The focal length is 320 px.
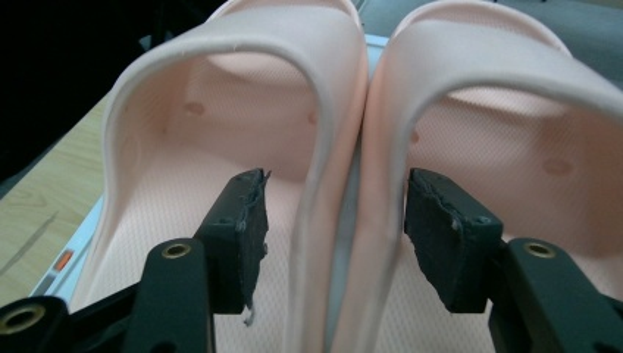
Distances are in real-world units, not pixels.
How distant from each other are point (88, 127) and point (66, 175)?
74mm

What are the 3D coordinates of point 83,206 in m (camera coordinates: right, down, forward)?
(-0.256, 0.034, 0.357)

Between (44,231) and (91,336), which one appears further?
(44,231)

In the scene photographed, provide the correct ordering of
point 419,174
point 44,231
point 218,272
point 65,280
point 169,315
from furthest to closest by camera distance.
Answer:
point 44,231
point 65,280
point 419,174
point 218,272
point 169,315

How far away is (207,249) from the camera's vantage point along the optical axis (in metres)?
0.072

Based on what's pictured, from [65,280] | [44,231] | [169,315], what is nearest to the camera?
[169,315]

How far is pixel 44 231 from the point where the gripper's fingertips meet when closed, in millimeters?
379

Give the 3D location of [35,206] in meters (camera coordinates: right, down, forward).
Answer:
(-0.312, 0.035, 0.359)

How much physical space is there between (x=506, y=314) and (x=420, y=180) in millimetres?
42

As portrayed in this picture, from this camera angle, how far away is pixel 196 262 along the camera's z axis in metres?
0.065

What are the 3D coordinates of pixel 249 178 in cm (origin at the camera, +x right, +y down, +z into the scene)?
(-1.9, 0.1, 9.8)

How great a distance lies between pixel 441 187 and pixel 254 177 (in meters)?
0.055

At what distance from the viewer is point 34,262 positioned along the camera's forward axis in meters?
0.326

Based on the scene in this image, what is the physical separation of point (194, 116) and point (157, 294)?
0.516 ft

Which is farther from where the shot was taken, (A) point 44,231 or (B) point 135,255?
(A) point 44,231

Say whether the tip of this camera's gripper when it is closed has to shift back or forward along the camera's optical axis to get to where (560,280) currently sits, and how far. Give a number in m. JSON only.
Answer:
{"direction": "back", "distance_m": 0.052}

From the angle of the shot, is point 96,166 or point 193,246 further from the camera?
point 96,166

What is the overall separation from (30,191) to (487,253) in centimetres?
47.3

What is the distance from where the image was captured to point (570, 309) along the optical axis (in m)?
0.053

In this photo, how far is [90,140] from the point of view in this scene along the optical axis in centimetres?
40.5

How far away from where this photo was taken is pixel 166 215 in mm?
170

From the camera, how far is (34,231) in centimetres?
34.3

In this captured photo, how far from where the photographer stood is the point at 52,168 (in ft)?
1.265

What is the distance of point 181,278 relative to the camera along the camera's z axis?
61 mm

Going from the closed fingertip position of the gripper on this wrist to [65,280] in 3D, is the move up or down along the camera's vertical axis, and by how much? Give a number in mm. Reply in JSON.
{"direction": "down", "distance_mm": 97}

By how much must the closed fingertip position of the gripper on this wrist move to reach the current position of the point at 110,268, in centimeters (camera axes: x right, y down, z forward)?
(-10.7, 3.9, 4.3)
